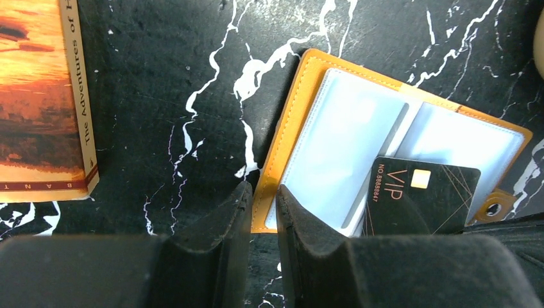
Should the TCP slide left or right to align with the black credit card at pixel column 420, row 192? right
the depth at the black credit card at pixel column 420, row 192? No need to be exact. 155 millimeters
